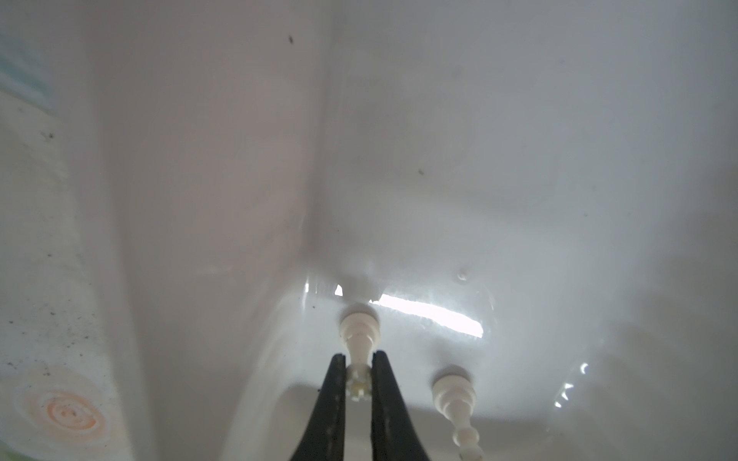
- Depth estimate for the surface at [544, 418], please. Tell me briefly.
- From the viewpoint of this photo, the surface at [544, 418] is 13.1 cm away.
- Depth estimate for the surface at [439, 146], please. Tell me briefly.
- From the viewpoint of this photo, the surface at [439, 146] is 8.7 cm away.
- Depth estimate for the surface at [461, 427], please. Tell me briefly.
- From the viewpoint of this photo, the surface at [461, 427] is 10.9 cm away.
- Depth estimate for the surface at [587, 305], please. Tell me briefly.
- From the viewpoint of this photo, the surface at [587, 305] is 10.7 cm away.
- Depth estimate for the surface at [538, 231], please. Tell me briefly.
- From the viewpoint of this photo, the surface at [538, 231] is 9.7 cm away.
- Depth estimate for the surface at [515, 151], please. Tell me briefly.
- From the viewpoint of this photo, the surface at [515, 151] is 8.7 cm away.
